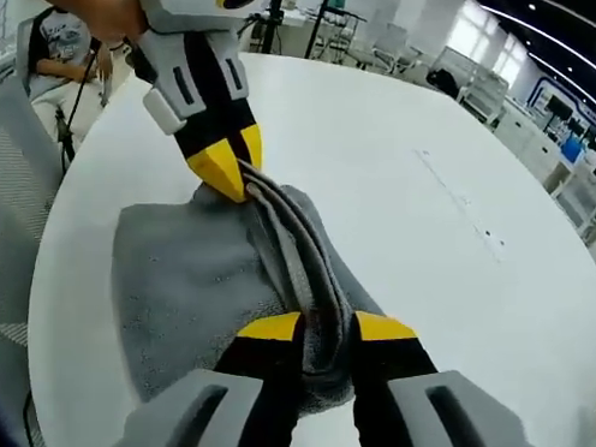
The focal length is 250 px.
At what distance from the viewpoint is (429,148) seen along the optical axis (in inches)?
17.97

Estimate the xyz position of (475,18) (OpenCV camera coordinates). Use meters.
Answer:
(3.721, -4.331, 3.066)

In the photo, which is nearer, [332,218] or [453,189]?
[332,218]

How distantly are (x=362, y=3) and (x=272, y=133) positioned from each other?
4.895 meters

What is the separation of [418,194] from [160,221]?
0.331m

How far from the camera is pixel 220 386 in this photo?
0.197 feet

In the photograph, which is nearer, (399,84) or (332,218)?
(332,218)

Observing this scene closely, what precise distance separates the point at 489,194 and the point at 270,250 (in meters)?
0.477

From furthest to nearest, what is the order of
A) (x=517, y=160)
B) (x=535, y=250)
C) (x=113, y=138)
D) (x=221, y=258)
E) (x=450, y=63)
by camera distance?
(x=450, y=63) → (x=517, y=160) → (x=535, y=250) → (x=113, y=138) → (x=221, y=258)

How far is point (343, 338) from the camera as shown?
0.114m

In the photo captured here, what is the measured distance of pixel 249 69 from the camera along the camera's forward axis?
0.527m

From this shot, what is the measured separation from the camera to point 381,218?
0.294 m

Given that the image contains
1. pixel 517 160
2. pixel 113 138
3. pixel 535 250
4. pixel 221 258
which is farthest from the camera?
pixel 517 160

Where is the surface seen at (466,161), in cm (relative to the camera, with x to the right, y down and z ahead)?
(37.9, -13.4, 47.1)

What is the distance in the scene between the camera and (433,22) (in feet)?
9.107

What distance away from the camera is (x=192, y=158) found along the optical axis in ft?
0.493

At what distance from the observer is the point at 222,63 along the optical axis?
15.7 cm

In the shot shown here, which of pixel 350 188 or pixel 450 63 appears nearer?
pixel 350 188

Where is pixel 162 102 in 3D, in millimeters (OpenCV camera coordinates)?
(-82, -69, 124)

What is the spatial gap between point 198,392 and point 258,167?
16.1cm

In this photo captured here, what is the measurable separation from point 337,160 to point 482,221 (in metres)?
0.263

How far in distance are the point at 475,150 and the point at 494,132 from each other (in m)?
2.249

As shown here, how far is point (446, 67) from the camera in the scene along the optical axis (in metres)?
2.060
